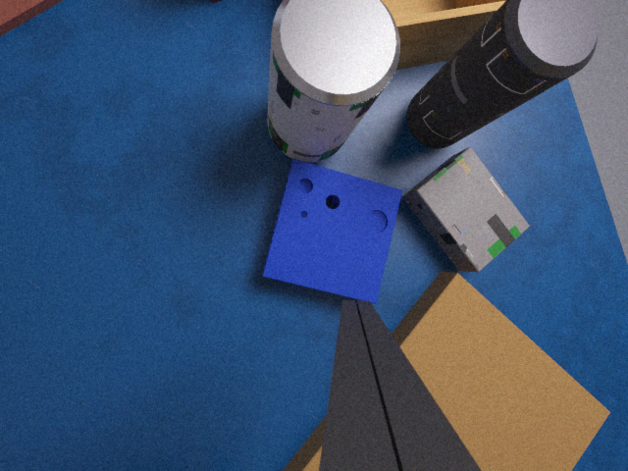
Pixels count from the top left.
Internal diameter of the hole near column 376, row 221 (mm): 18
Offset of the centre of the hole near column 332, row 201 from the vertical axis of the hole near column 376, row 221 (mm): 37
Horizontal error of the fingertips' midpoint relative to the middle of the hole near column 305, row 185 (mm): 77
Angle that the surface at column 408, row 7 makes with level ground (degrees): 0
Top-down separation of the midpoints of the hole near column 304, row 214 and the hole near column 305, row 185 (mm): 22
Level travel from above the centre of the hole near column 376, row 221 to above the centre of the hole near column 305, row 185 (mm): 61
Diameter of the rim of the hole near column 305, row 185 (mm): 11
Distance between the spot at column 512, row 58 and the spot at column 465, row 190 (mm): 114
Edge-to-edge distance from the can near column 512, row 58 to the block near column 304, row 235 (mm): 50
